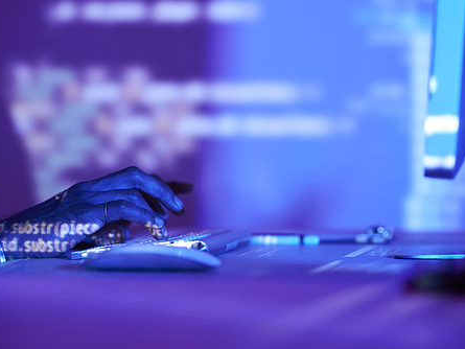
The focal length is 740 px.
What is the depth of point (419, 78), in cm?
108.1
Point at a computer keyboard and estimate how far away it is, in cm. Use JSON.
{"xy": [182, 241], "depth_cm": 68.1}
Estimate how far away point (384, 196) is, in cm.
109.6
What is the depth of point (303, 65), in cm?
112.1
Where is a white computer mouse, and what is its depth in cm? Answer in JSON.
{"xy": [152, 258], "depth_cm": 57.3}
